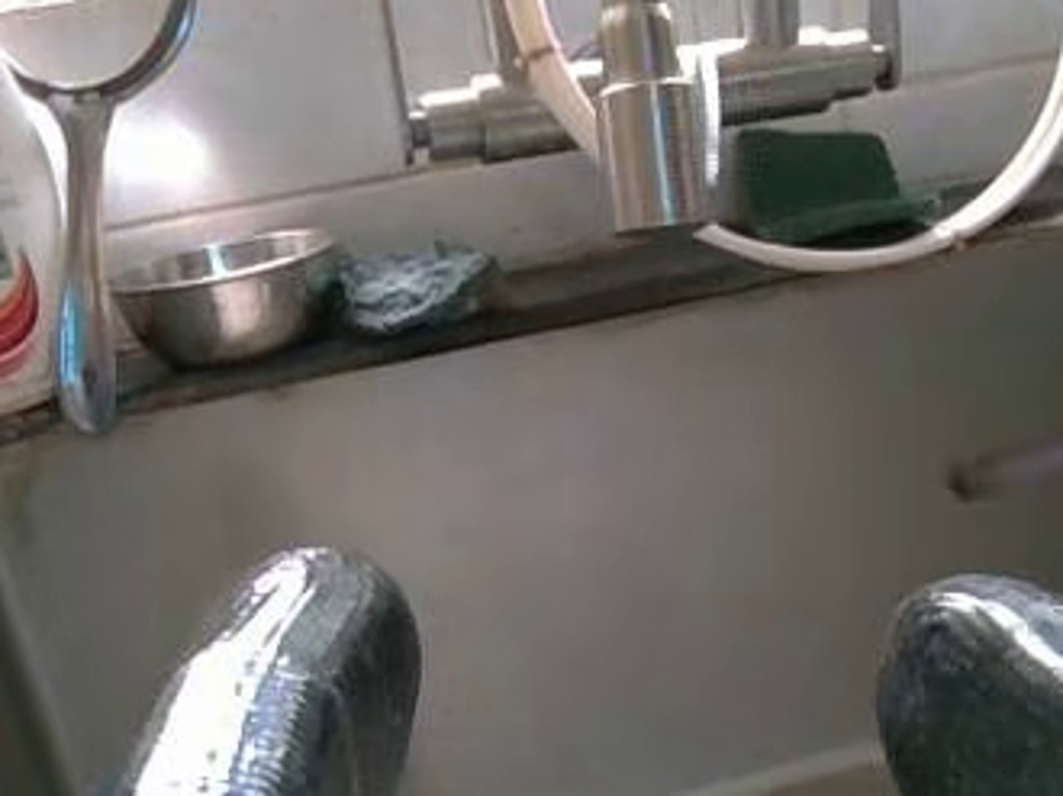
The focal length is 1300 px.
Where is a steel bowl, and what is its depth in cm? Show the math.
Pixel: (223, 301)
Endpoints: (135, 325), (332, 275)
Apparent size = √((332 - 135)² + (325 - 275)²) = 203 px
Physical size ≈ 7.3 cm
Depth = focal length · physical size / apparent size = 1300 · 7.3 / 203 = 46.7 cm
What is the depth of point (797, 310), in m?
0.517
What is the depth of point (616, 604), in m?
0.548
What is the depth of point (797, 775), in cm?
60.1
